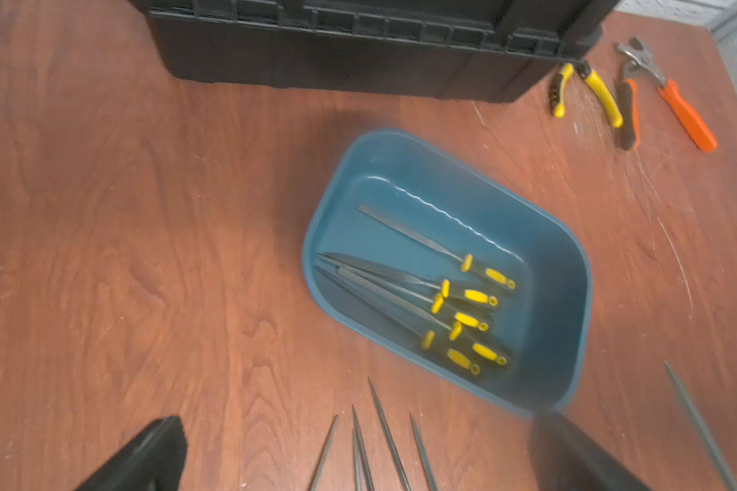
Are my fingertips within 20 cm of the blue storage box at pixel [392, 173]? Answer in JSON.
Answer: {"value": false}
